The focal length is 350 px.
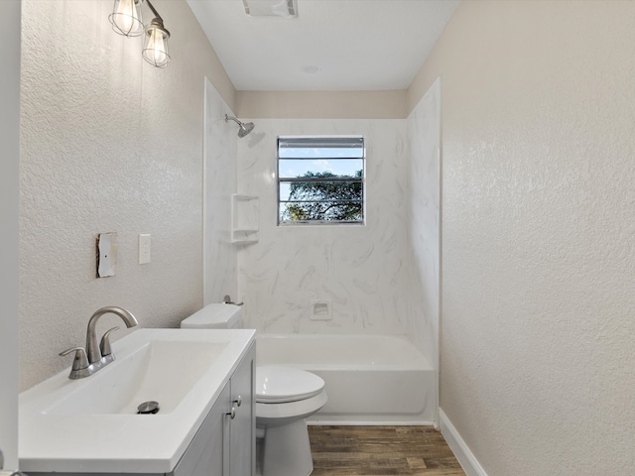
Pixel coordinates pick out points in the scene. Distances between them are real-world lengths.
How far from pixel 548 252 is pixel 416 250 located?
158cm

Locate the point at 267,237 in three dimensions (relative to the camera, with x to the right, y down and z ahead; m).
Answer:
(-0.43, 0.00, 3.05)

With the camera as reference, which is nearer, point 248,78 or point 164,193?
point 164,193

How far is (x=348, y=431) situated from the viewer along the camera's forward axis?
7.16ft

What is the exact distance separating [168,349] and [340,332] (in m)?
1.99

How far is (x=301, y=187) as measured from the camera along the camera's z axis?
10.3 feet

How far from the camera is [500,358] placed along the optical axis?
1.45 meters

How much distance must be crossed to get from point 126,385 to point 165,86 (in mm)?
1263

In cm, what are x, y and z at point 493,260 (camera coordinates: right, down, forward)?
(76, 10, 151)

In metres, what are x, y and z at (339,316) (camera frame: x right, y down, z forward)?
(0.19, 0.68, 3.03)

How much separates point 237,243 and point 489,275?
6.42ft

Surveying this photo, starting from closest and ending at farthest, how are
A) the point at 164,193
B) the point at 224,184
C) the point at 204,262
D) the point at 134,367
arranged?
1. the point at 134,367
2. the point at 164,193
3. the point at 204,262
4. the point at 224,184

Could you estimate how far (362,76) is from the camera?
2.75 m

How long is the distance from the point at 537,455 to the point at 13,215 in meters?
1.58

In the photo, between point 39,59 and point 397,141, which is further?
point 397,141

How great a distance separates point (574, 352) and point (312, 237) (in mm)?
2190

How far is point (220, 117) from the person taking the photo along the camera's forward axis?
2.49 m

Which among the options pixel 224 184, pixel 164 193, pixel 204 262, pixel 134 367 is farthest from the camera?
pixel 224 184

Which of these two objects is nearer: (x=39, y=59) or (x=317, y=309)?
(x=39, y=59)

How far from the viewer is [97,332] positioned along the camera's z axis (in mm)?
1148

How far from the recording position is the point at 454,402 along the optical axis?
1.97 metres

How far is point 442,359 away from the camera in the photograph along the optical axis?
7.13ft

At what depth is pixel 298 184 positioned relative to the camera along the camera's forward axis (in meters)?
3.14
